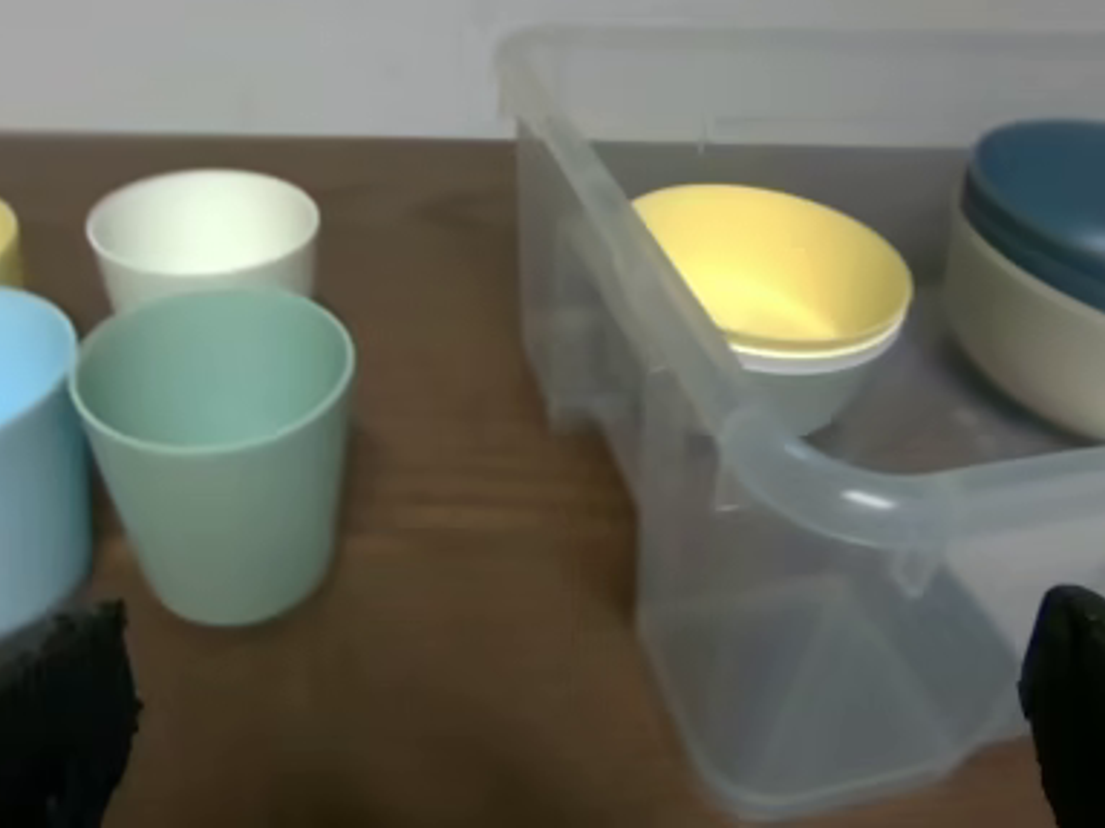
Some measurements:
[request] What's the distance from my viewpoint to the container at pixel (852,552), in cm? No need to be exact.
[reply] 18 centimeters.
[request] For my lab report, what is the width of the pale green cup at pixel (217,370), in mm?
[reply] 66 millimeters.
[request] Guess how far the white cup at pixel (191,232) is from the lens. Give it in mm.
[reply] 359 millimeters.
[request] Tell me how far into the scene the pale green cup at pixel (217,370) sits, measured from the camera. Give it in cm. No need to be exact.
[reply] 31 centimeters.
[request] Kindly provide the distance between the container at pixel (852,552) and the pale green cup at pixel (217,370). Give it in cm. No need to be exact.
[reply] 21 centimeters.
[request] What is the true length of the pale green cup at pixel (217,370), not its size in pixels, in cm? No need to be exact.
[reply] 10 centimeters.
